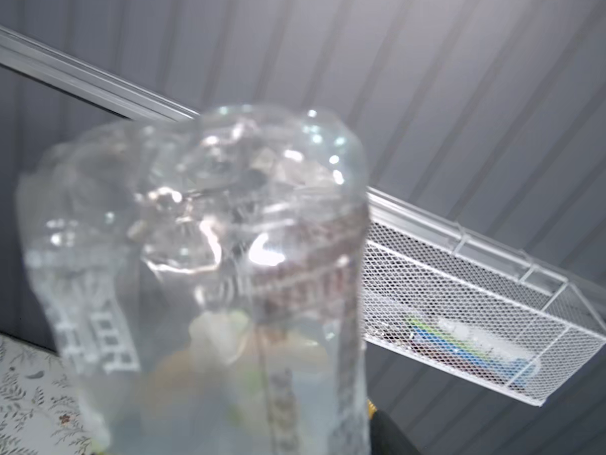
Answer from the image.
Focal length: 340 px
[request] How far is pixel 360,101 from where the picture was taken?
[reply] 40.8 centimetres from the camera.
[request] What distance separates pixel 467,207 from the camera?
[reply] I'd say 46.7 centimetres.
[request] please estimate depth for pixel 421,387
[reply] Pixel 421,387 sits about 61.4 centimetres away.
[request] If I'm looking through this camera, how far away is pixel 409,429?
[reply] It's 66.2 centimetres away.
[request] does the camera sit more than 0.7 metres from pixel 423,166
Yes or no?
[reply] no
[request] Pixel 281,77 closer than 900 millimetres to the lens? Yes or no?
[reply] yes
